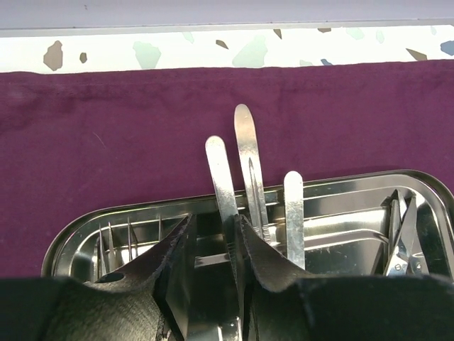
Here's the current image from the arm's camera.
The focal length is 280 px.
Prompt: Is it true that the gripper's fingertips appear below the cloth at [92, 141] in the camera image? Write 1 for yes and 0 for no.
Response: 1

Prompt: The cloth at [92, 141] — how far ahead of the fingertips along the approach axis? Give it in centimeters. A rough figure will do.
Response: 4 cm

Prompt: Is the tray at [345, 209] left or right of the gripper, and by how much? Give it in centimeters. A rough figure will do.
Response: 8 cm to the right

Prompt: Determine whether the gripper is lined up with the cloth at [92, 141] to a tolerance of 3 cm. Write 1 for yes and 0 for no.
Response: 0

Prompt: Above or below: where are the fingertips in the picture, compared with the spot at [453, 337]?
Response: above

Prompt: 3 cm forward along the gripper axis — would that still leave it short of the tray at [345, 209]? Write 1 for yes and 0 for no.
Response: 0

